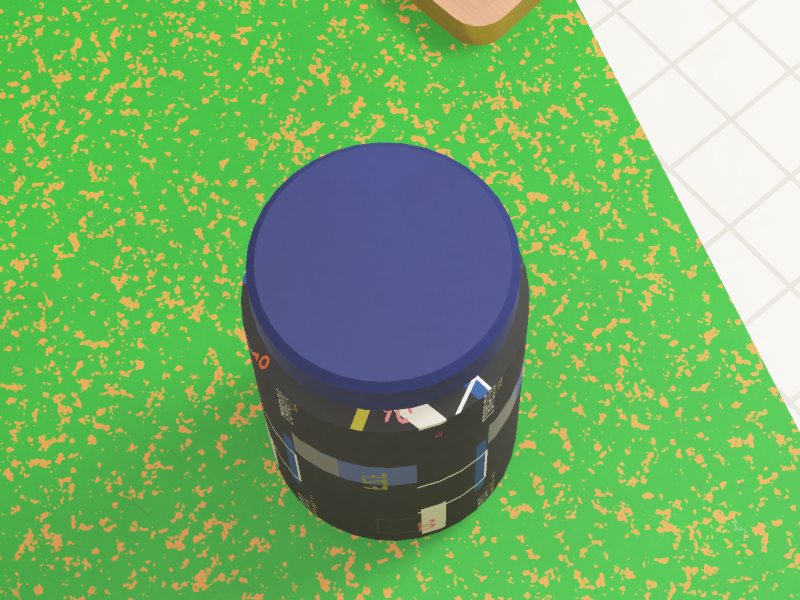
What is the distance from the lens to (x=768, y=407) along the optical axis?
0.55 meters

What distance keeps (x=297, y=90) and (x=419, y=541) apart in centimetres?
14.3

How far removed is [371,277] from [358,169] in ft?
0.09

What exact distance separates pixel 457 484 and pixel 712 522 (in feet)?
0.26

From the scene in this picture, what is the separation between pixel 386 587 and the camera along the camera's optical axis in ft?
1.76

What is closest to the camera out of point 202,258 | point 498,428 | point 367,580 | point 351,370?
point 351,370

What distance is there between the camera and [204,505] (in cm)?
54.5

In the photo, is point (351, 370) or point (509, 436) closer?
point (351, 370)

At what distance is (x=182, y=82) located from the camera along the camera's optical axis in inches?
23.50

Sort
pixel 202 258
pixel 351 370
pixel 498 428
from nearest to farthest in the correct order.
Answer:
pixel 351 370, pixel 498 428, pixel 202 258

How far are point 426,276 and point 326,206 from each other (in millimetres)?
29

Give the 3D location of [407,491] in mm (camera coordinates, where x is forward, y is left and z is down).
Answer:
(496, -2, 47)

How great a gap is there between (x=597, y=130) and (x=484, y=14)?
4.8 centimetres

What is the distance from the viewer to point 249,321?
18.30 inches

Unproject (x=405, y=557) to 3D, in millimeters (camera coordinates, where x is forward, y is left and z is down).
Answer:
(538, -1, 69)

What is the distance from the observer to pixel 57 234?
57.8cm

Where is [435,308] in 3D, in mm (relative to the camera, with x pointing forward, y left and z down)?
(445, -8, 2)

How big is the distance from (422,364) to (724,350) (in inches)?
5.80

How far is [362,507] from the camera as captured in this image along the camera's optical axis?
20.07 inches

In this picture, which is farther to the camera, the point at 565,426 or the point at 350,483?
the point at 565,426

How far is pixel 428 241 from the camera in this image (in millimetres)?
452

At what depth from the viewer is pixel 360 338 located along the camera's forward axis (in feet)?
1.45
